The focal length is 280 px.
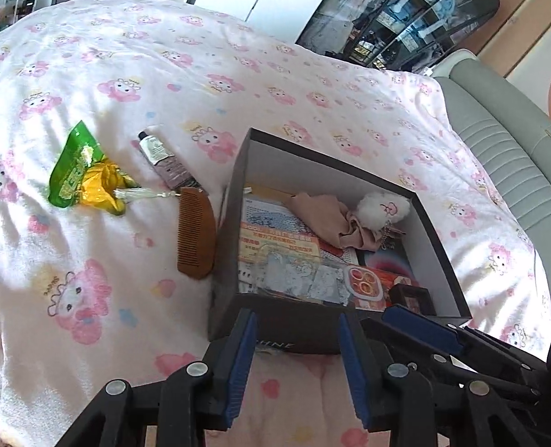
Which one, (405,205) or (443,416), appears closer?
(443,416)

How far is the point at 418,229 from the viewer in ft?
1.331

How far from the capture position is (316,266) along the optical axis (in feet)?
0.992

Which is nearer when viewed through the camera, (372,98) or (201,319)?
(201,319)

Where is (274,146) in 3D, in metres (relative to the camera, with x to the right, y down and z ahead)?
(-0.002, -0.102, 0.361)

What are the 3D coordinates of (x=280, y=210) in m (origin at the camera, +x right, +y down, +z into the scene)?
(0.006, -0.017, 0.359)

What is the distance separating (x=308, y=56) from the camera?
1.009 meters

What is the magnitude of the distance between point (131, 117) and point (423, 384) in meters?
0.476

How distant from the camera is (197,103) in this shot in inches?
18.69

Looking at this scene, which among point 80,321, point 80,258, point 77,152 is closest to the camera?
point 80,321

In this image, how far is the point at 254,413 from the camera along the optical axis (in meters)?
0.205

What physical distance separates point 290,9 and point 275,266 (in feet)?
6.258

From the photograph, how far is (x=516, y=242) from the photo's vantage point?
0.491m

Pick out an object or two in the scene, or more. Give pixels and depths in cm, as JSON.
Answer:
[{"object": "bed", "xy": [70, 268], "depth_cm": 22.3}]

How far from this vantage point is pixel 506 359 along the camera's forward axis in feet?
0.352

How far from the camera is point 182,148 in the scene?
390mm

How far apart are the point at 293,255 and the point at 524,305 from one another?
541mm

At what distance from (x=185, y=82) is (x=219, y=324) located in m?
0.495
